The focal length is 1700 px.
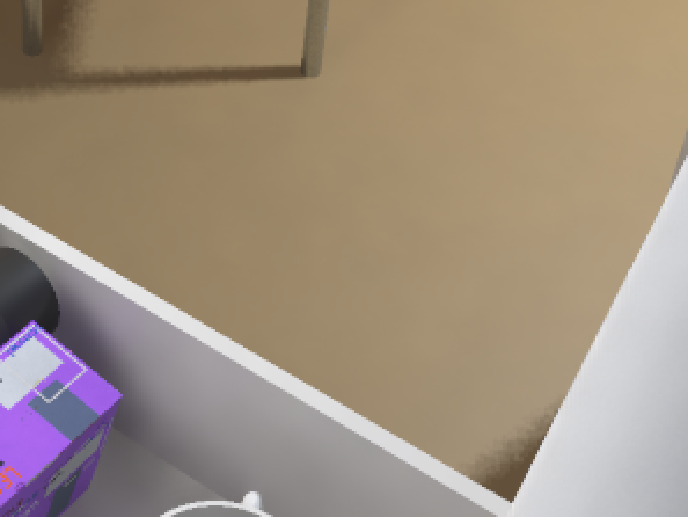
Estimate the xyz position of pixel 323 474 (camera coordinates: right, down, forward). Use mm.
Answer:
(-12, 117, 932)

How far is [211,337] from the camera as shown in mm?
932

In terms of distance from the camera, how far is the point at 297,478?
0.948 metres

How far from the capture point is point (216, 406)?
95.5 cm

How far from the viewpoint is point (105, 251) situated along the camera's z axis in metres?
2.020

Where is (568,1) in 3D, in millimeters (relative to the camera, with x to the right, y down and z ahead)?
(320, -370, 2498)

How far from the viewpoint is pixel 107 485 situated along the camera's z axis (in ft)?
3.272

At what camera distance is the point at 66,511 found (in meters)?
0.980

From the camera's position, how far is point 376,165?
2.188 m

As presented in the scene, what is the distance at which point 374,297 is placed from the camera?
201.4 centimetres

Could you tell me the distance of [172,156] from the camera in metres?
2.159
